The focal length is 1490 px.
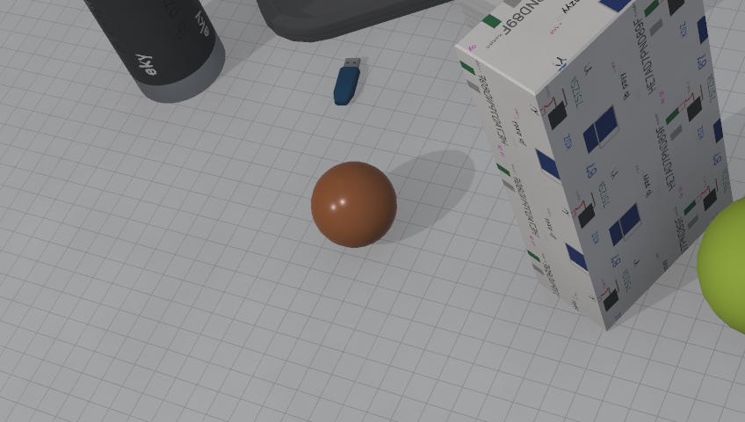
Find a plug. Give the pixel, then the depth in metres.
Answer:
(347, 82), 0.753 metres

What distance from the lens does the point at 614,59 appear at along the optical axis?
531mm

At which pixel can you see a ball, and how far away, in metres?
(353, 204), 0.668 metres

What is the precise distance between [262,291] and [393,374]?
0.272 ft

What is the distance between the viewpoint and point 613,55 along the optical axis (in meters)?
0.53

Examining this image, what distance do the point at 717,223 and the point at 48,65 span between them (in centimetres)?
40.4

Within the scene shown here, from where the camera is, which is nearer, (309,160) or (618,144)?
(618,144)

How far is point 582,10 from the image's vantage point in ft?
1.72

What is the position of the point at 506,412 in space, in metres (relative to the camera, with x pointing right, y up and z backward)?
(0.056, -0.085, -0.628)

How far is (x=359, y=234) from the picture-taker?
2.209 feet

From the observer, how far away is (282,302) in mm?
692

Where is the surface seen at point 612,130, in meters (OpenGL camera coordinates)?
(0.089, 0.030, -0.555)

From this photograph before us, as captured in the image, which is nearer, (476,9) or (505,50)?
(505,50)

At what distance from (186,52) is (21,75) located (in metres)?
0.12

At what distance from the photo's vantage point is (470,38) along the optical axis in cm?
53.2

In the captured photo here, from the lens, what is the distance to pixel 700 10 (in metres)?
0.55

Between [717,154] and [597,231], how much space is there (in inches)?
2.86

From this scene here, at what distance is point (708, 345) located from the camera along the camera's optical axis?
619 mm

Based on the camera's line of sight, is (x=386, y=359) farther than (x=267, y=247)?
No
